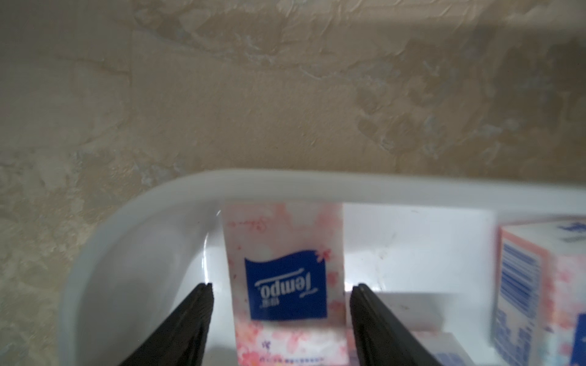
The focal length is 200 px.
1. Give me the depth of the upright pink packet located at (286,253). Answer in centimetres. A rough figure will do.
8 cm
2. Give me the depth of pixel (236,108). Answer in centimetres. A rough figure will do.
10 cm
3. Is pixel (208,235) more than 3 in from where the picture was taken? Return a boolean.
true
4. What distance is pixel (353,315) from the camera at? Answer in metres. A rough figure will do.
0.09 m
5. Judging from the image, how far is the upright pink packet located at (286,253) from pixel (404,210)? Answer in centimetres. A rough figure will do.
7 cm
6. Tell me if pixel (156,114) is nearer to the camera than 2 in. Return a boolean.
false
